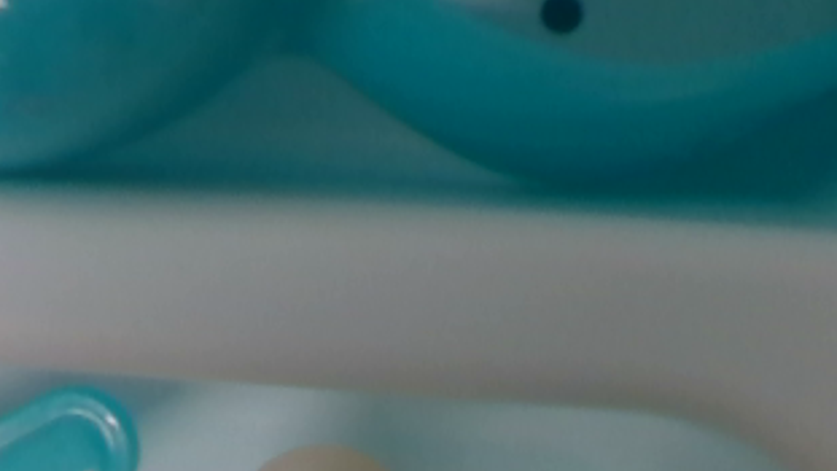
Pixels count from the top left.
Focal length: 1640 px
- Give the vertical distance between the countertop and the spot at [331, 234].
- About 0.0 cm
